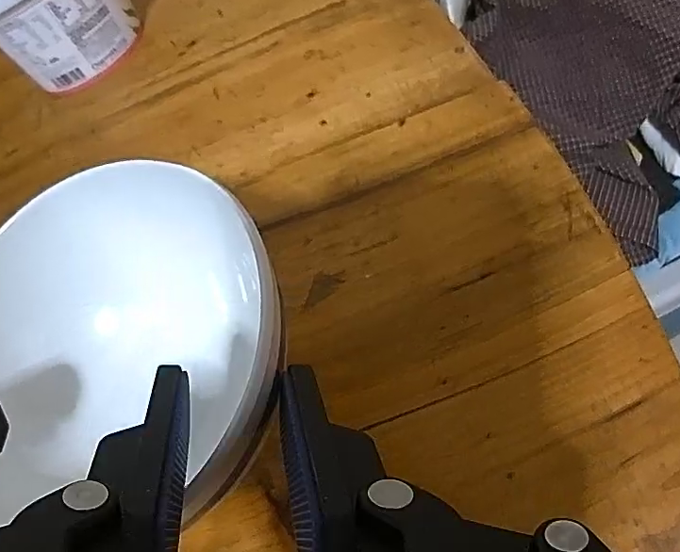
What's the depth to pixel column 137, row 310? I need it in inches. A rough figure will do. About 6 inches.
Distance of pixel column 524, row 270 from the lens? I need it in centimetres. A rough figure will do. Looks like 20 centimetres.
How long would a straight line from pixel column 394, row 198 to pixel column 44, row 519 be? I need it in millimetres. Close to 184 millimetres.
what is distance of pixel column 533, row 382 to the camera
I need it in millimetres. 176 millimetres from the camera.
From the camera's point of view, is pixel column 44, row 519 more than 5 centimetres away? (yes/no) Yes.
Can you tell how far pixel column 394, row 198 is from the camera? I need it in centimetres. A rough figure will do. Estimated at 23 centimetres.
